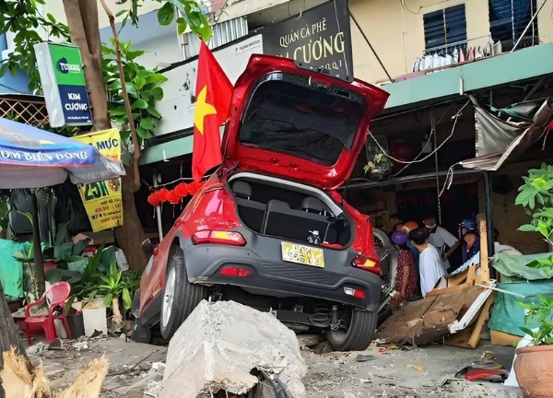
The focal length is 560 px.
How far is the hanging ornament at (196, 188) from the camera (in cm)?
869.1
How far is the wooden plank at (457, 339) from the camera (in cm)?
588.7
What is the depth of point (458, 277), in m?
6.645
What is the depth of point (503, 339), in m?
5.617
